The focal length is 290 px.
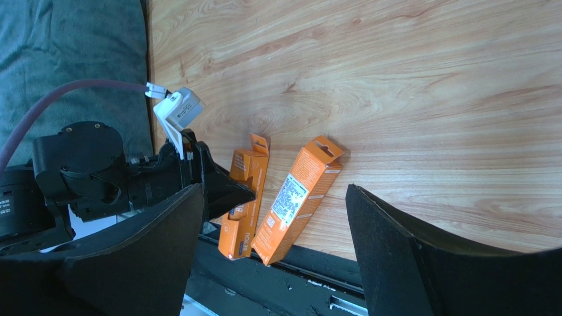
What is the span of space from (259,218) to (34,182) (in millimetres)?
265

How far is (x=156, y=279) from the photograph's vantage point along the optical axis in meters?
0.093

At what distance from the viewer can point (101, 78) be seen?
573mm

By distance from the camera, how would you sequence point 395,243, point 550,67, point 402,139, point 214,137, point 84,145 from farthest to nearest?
1. point 214,137
2. point 402,139
3. point 84,145
4. point 550,67
5. point 395,243

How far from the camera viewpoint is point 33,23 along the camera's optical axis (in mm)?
535

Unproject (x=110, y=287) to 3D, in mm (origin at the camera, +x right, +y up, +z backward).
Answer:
(-40, -31, -68)

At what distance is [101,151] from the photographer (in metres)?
0.247

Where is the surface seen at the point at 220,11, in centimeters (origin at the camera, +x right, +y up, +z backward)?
(-9.9, 24.0, -47.0)

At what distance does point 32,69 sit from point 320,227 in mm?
605

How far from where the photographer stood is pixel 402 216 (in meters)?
0.099

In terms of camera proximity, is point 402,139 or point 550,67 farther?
point 402,139

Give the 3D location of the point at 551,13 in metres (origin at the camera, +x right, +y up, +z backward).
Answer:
(0.193, 0.103, -0.210)

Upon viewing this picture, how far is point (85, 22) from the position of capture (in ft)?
1.833

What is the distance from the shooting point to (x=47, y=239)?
264mm

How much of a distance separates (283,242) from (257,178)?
9.6cm

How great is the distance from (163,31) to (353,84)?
0.475 metres

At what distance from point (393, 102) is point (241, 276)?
338mm

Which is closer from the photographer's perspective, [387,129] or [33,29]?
[387,129]

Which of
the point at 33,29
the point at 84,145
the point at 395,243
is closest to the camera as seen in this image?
the point at 395,243

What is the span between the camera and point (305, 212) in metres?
0.342

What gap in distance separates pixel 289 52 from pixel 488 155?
24.9cm

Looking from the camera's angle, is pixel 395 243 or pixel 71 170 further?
pixel 71 170

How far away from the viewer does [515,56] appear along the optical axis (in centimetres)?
22.4
